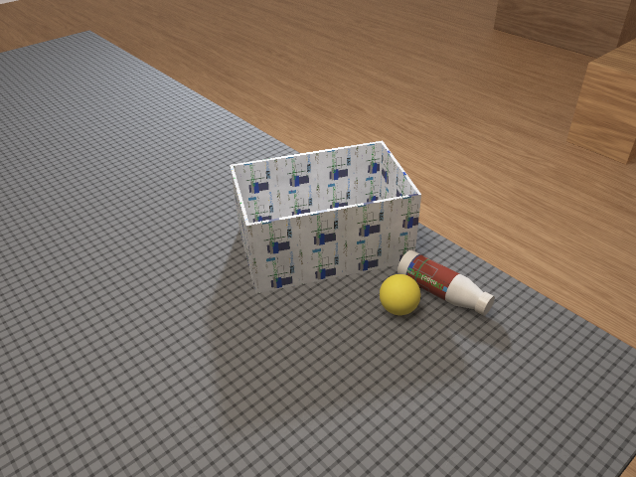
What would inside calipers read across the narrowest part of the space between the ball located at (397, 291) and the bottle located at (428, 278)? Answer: 1.6 cm
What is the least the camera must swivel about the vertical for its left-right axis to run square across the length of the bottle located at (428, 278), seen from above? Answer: 47 degrees
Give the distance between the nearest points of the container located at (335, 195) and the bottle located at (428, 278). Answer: 1.0 cm
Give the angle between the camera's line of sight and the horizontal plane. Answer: 39 degrees
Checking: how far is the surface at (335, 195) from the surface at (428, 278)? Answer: 24.1 cm
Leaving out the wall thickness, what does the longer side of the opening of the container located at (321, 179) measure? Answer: 24.1 cm
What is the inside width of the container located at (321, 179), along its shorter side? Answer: 15.2 cm
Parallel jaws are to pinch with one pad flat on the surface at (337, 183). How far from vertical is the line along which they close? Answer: 90 degrees
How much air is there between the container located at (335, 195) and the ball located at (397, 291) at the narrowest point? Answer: 6.0 cm
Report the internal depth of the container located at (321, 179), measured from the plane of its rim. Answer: 12.2 cm
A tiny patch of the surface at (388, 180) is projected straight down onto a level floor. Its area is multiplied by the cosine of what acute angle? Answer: 90 degrees
